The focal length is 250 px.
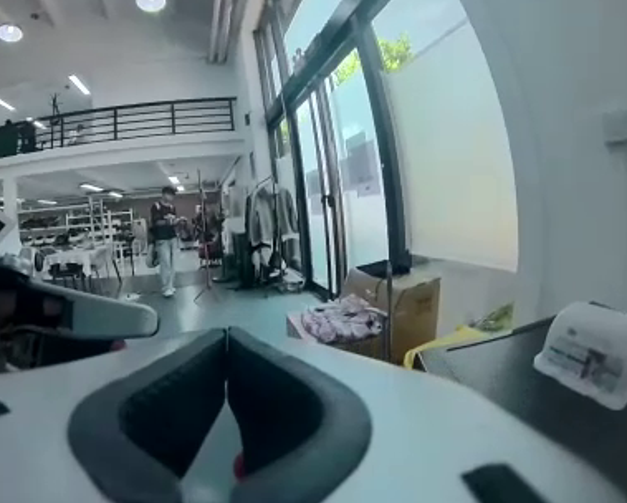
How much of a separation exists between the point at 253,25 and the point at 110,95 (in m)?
3.054

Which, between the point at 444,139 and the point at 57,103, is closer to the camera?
the point at 444,139

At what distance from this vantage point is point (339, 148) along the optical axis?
223.9 centimetres

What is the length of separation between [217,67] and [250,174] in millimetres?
2382

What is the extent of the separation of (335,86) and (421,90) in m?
1.010

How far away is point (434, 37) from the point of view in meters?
1.133

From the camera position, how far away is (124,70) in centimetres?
298.3

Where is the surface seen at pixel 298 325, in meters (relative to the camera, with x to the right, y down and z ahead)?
(-0.068, 0.393, 1.356)

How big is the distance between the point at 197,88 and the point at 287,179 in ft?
8.999

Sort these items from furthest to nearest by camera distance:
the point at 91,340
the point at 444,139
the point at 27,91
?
the point at 27,91 > the point at 444,139 > the point at 91,340

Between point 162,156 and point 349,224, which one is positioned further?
point 162,156

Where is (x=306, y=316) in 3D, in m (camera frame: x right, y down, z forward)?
(-0.028, 0.364, 1.426)

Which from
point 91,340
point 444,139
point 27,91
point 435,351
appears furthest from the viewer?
point 27,91

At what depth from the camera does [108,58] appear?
9.002 ft

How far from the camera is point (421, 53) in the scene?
4.122 ft

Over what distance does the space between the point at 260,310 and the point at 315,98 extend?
2.350 meters

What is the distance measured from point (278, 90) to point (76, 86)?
13.805 feet

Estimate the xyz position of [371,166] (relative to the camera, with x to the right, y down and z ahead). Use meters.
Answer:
(0.467, -0.635, 1.918)

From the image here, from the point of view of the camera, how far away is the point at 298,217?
317.3cm

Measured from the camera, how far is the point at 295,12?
7.493 ft

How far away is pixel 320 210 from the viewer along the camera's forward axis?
275.9cm

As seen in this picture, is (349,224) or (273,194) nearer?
(349,224)

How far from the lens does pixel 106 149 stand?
3139 mm
